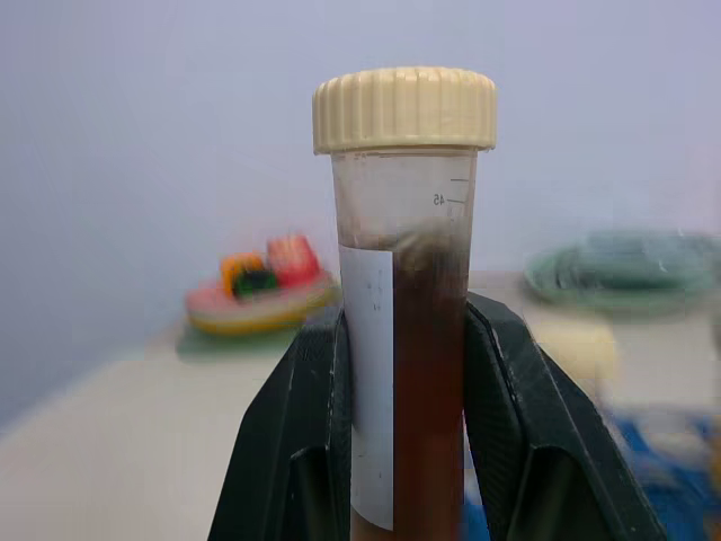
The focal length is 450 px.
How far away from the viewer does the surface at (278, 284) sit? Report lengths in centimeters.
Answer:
56.8 centimeters
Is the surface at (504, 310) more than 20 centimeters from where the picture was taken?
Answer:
No
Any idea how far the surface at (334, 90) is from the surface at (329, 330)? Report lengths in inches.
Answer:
1.6 inches
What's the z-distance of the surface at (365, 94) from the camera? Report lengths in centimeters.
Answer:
7.0 centimeters
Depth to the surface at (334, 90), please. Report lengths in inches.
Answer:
2.9 inches
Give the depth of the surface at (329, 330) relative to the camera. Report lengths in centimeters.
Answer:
7.9 centimeters
